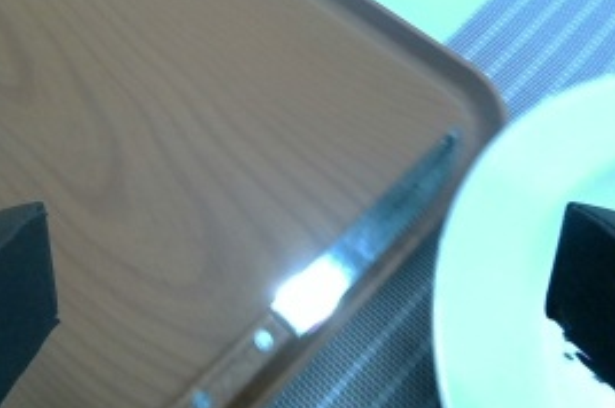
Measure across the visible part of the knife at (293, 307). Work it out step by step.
Physical span ≈ 1.8 cm
Endpoints: (278, 292), (315, 329)
Span in pixels = √((315 − 278)² + (329 − 292)²) = 52 px
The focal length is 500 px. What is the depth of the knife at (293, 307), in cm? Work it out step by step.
Depth = focal length × physical span / span in pixels = 500 × 1.8 / 52 = 17.3 cm
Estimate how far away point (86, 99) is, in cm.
22.1
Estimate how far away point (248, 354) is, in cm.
16.9
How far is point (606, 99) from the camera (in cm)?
17.6
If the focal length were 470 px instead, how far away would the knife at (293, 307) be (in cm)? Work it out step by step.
Depth = focal length × physical span / span in pixels = 470 × 1.8 / 52 = 16.3 cm
